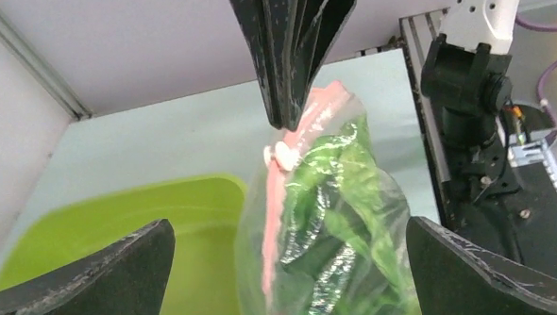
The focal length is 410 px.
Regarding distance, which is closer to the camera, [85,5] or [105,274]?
[105,274]

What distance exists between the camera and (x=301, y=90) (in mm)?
207

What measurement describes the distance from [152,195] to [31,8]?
0.490 m

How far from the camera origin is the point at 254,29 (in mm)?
183

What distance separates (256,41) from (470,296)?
138 millimetres

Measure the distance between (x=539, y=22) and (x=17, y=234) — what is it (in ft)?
3.059

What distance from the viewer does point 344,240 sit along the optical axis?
0.665ft

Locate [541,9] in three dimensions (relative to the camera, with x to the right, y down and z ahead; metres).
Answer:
(0.422, -0.237, 0.642)

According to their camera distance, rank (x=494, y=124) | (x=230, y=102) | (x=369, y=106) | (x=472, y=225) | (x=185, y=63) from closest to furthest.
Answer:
1. (x=472, y=225)
2. (x=494, y=124)
3. (x=369, y=106)
4. (x=230, y=102)
5. (x=185, y=63)

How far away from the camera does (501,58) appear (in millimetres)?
408

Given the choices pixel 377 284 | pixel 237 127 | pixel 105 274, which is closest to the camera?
pixel 105 274

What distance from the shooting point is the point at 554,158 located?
1.527ft

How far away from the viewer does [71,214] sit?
22.68 inches

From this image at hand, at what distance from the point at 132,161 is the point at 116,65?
249 mm

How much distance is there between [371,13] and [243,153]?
1.170 feet

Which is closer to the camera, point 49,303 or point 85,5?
point 49,303

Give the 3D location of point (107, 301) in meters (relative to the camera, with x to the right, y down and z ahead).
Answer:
(-0.041, 0.035, 0.097)

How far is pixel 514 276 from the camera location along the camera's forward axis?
0.088 m

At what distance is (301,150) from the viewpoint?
0.212 meters

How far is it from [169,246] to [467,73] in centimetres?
37.4

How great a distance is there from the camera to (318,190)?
20.7 cm

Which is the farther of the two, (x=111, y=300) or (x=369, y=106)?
(x=369, y=106)

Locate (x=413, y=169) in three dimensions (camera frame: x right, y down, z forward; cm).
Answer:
(17.7, 1.6, 52.8)
